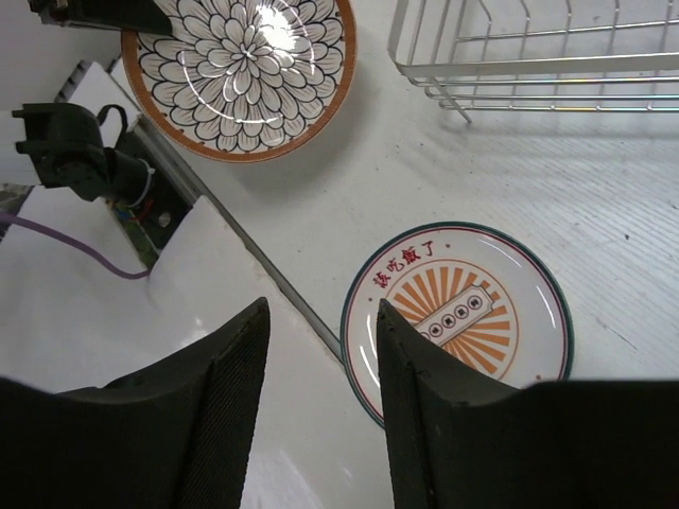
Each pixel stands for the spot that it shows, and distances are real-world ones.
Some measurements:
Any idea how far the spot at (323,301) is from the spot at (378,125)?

17.9cm

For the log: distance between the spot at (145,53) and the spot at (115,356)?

36.8cm

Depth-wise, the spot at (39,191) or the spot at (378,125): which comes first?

the spot at (378,125)

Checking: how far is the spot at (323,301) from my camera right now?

39.8cm

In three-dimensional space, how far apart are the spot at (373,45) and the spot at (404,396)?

42.4cm

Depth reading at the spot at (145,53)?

37.0cm

